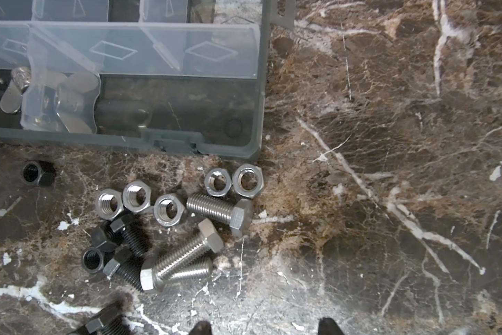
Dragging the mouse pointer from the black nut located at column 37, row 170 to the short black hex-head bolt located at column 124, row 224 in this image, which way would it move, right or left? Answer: right
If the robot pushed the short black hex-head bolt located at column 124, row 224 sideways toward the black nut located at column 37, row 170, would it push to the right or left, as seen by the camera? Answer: left
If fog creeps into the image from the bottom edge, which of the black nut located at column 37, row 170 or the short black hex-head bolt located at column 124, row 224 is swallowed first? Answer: the short black hex-head bolt
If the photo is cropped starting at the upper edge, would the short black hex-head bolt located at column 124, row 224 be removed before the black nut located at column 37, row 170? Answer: no
